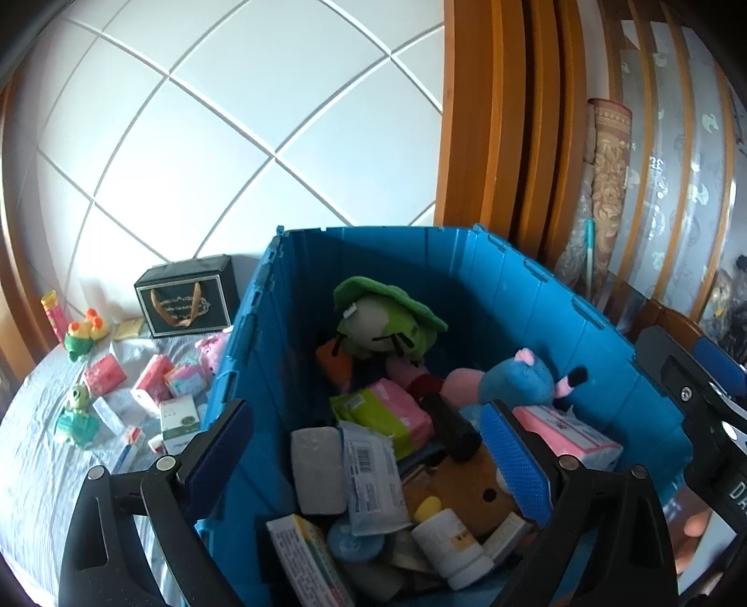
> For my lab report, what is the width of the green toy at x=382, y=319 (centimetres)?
9.8 centimetres
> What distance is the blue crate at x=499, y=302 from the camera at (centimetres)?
46.0 centimetres
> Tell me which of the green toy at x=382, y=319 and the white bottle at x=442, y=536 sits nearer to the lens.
the white bottle
